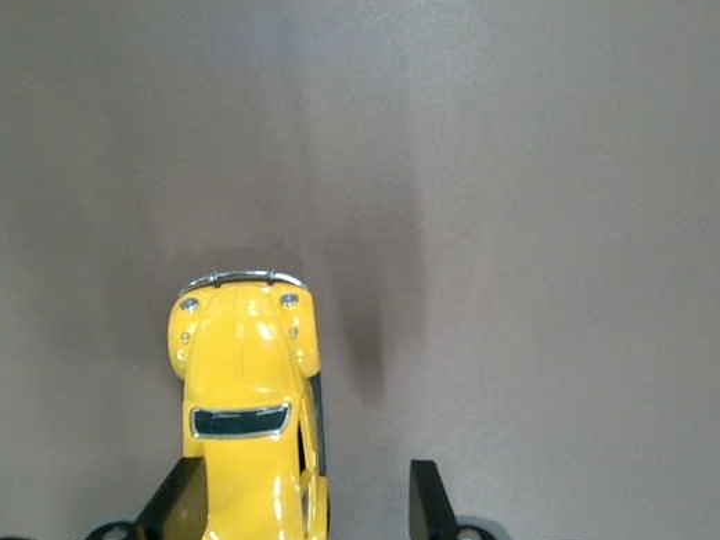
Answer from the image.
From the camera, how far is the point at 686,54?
The depth is 17.5 centimetres.
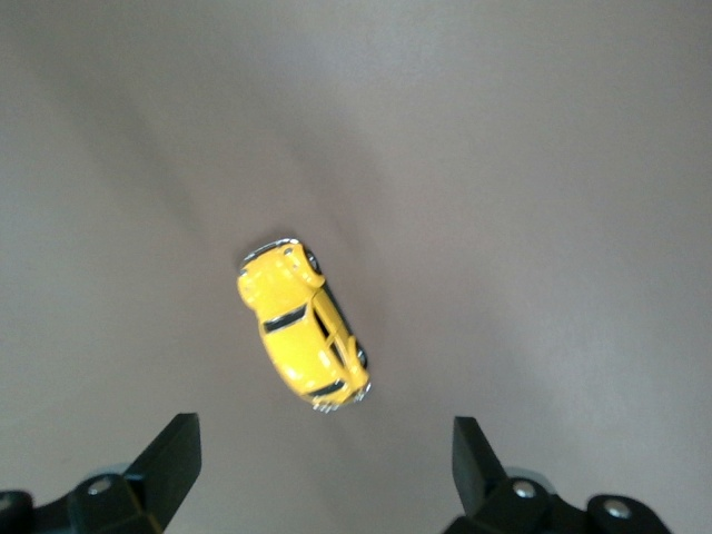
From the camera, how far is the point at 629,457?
The depth is 27.1 centimetres.
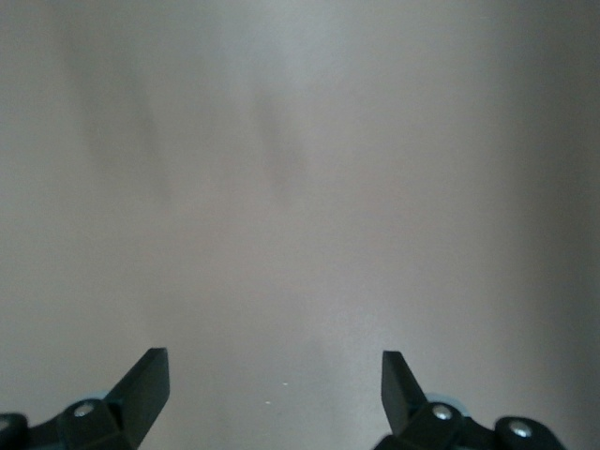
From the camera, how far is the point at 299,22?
The depth is 28.5 centimetres.
